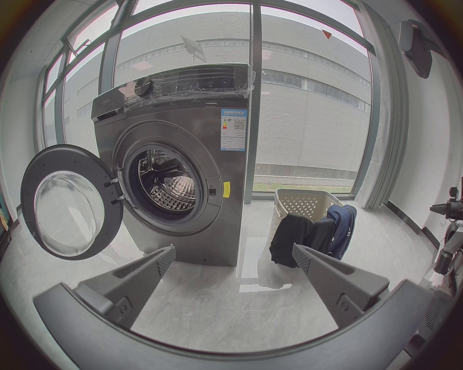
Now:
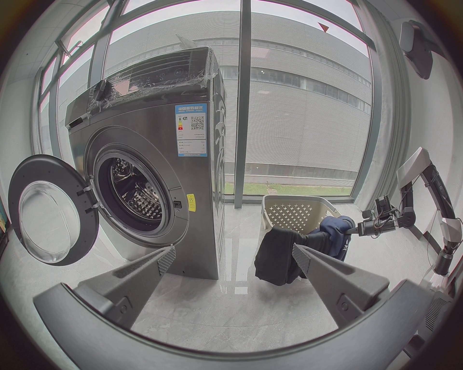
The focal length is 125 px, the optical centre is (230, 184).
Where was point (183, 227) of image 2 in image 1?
[214, 214]
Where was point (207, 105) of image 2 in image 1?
[248, 111]
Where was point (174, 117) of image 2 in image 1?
[220, 118]
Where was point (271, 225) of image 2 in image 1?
[286, 212]
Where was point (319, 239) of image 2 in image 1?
[326, 225]
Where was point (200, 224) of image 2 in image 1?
[231, 209]
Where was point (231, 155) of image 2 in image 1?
hidden
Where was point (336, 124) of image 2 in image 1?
[338, 126]
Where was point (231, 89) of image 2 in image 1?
hidden
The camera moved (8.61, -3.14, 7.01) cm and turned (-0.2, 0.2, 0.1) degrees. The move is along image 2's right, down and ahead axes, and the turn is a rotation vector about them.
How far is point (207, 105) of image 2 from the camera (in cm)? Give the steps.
In image 1: (248, 111)
Lens distortion: too large to triangulate
Estimated depth ≈ 21.5 cm
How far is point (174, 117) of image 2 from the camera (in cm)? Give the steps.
In image 1: (220, 118)
Lens distortion: too large to triangulate
Estimated depth ≈ 22.4 cm
